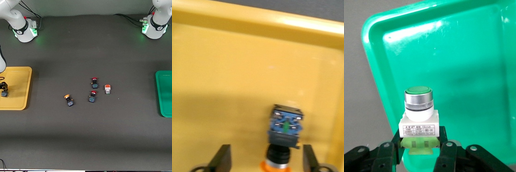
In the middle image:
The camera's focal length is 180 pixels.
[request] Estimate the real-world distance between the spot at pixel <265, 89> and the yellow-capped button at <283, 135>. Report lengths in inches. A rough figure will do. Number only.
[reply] 2
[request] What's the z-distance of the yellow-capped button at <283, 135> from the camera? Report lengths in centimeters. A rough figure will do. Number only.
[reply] 19
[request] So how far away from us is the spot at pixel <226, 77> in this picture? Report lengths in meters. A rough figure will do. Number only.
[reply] 0.22
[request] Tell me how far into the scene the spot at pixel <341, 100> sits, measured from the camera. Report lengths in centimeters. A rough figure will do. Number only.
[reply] 21
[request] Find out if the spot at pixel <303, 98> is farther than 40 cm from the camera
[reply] no
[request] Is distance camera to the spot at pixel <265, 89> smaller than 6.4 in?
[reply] no
